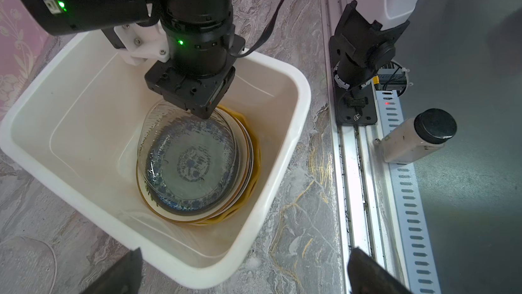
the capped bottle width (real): 56 millimetres
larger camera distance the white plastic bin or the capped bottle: the capped bottle
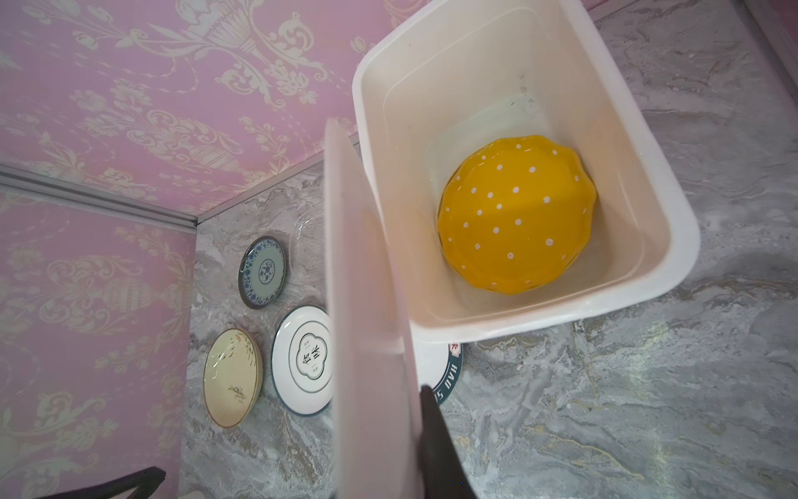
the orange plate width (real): 194 millimetres
